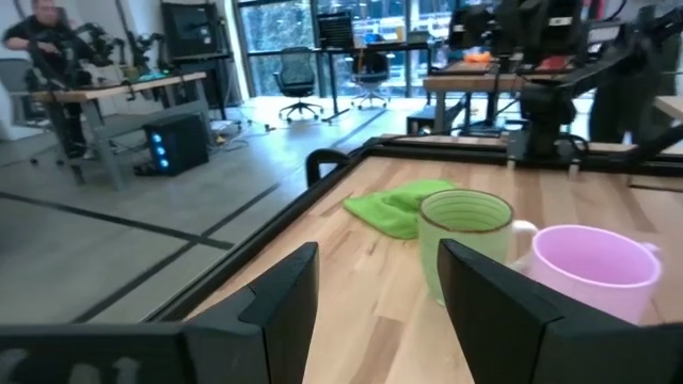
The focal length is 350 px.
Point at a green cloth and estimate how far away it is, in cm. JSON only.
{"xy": [387, 208], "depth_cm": 51.0}
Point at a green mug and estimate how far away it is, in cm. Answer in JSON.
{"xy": [465, 214], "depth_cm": 36.6}
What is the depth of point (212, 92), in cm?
464.3
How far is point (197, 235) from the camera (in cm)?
222.6
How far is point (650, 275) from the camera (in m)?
0.257
